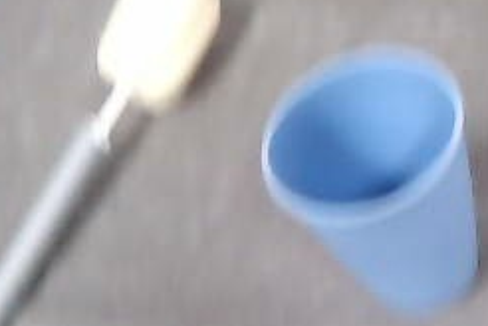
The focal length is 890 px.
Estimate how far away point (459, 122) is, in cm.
32.7
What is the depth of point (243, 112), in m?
0.520
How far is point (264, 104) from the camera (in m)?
0.519
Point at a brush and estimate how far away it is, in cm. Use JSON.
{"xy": [80, 177], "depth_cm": 52.1}
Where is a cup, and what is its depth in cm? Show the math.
Pixel: (379, 169)
Edge pixels: (352, 53), (382, 302)
Size in the image = sqrt((382 - 352)**2 + (302 - 53)**2) = 251 px
Real size ~ 11.0 cm
Depth = focal length * real size / size in the image = 890 * 11.0 / 251 = 39.0 cm
